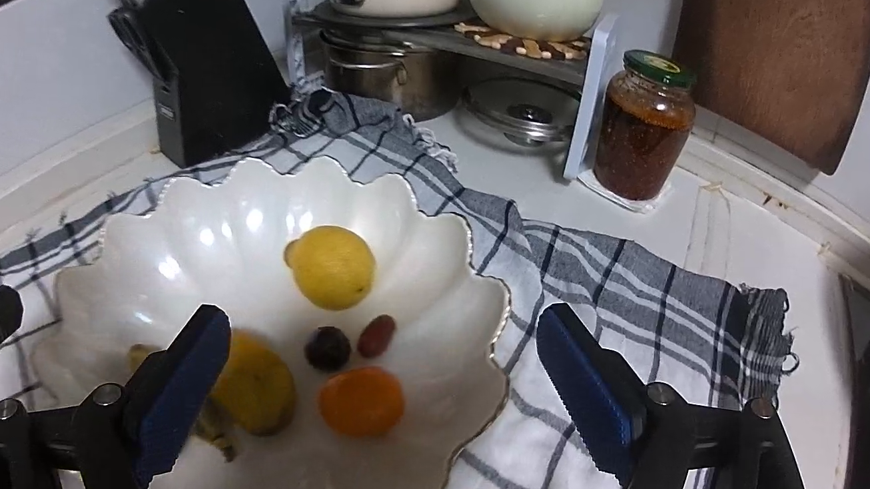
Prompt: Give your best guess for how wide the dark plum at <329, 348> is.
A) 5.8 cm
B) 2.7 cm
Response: B

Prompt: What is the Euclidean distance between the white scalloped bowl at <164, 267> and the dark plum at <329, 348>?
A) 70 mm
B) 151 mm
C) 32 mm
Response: B

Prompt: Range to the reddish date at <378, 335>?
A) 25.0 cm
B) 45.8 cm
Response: A

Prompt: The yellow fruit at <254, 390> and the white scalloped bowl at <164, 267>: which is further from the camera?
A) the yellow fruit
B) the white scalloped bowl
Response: B

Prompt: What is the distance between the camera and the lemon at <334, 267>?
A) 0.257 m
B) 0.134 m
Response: A

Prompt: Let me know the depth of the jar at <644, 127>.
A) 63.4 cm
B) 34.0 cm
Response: B

